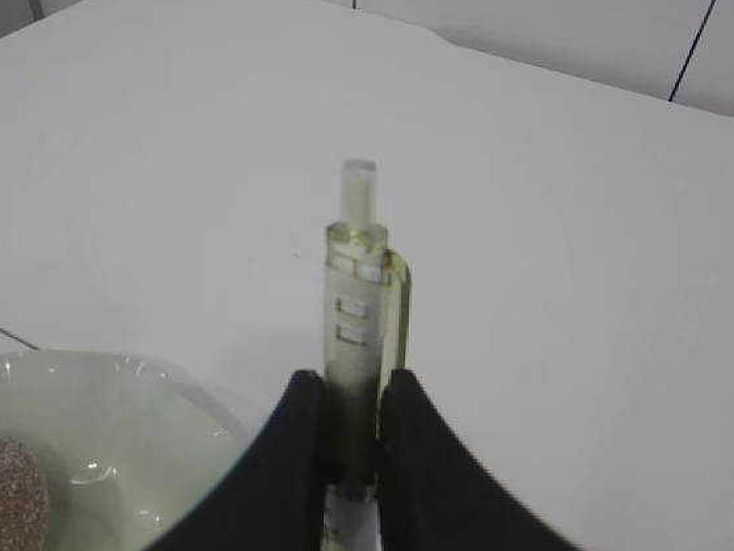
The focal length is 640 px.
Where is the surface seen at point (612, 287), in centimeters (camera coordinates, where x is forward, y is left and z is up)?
(49.2, -18.5, -0.9)

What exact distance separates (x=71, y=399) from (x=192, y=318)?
10.8 cm

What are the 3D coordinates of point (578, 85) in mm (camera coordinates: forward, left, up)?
(707, -232, 208)

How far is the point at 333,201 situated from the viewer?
0.544m

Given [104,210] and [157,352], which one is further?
[104,210]

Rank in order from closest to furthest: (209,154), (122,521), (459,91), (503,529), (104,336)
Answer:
1. (503,529)
2. (122,521)
3. (104,336)
4. (209,154)
5. (459,91)

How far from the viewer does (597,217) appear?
1.803ft

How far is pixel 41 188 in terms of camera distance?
536mm

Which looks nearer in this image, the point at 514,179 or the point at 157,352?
the point at 157,352

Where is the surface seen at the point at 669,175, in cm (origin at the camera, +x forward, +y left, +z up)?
(59.8, -27.8, 9.3)

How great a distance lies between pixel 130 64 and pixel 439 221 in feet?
1.298

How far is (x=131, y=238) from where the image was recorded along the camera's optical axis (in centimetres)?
50.0

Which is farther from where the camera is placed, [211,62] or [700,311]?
[211,62]

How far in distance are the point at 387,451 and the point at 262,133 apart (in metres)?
0.543

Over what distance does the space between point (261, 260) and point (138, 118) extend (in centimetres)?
23.6

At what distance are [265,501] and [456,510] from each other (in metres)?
0.022

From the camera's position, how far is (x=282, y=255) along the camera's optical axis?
0.496 metres

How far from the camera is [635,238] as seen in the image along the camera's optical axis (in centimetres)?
53.3

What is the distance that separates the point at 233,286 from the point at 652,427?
0.963 ft

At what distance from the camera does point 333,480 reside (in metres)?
0.119

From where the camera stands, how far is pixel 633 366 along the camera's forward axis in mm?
441

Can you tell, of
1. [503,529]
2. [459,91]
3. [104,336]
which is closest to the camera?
[503,529]

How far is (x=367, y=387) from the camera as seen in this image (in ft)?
0.375
